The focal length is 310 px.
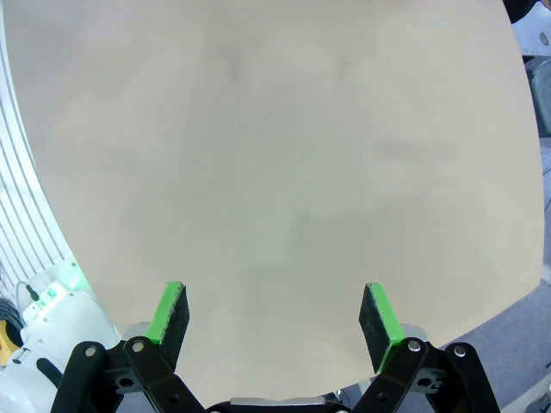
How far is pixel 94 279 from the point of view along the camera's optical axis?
1.036 feet

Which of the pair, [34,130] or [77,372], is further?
[34,130]

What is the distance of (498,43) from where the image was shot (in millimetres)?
266

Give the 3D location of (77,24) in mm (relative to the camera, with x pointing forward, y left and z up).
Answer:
(236, 212, 202)

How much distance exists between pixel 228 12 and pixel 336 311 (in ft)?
1.116

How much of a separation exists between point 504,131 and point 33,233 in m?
0.734

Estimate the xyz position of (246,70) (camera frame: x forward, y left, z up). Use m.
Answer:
(0.267, 0.028, 0.135)

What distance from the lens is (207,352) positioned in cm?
35.2

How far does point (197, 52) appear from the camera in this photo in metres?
0.259

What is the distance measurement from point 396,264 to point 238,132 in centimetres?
22.5

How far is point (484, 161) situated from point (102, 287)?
47.5 cm

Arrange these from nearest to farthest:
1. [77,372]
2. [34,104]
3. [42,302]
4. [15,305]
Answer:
[77,372]
[34,104]
[42,302]
[15,305]

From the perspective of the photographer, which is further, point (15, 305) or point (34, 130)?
point (15, 305)

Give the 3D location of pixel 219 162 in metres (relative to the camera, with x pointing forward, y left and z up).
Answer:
(0.290, 0.054, 0.050)

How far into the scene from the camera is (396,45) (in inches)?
10.51

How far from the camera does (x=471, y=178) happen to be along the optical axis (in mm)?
312

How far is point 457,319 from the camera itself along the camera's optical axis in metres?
0.369

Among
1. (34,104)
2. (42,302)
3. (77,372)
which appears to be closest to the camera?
(77,372)

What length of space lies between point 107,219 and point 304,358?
0.286 metres

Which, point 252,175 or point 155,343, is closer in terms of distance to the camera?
point 155,343

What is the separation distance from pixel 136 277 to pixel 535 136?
0.531 m

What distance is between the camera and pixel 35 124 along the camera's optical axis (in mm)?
261

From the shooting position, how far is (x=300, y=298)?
33.8 cm
